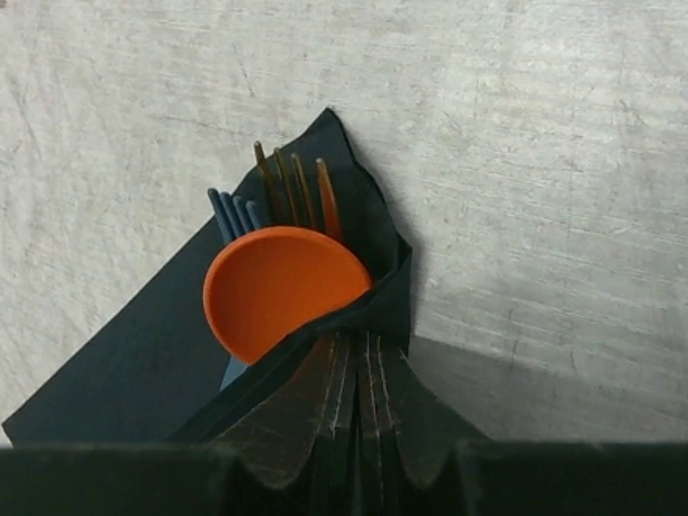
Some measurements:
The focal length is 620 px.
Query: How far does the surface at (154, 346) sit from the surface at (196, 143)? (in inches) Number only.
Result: 2.7
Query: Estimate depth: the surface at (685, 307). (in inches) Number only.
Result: 4.5
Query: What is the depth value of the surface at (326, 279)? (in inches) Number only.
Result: 5.9
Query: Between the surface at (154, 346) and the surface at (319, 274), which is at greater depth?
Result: surface at (154, 346)
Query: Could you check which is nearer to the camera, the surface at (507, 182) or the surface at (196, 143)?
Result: surface at (507, 182)
